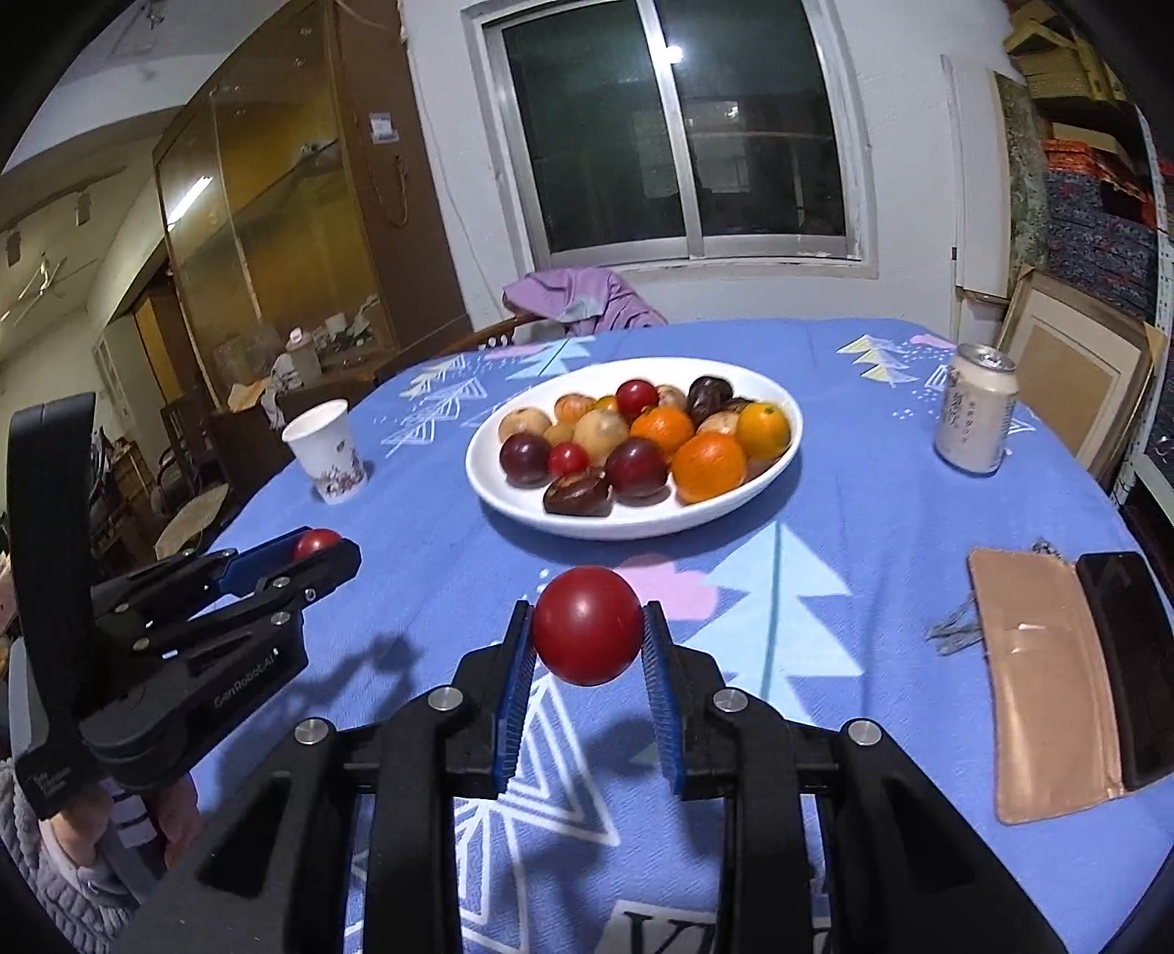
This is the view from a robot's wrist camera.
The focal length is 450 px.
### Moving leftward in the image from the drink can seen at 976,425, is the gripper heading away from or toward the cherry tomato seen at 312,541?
Toward.

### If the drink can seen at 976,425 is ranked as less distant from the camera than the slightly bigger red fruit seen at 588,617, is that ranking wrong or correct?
Wrong.

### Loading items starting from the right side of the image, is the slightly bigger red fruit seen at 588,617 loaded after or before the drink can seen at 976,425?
After.

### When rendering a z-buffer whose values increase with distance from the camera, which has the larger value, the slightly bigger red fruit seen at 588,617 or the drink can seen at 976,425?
The drink can.

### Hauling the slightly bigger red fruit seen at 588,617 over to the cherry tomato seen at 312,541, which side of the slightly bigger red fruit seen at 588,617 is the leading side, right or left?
Left.

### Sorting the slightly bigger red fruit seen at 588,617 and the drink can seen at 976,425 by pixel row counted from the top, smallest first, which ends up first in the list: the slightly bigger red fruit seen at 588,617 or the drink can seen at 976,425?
The drink can.

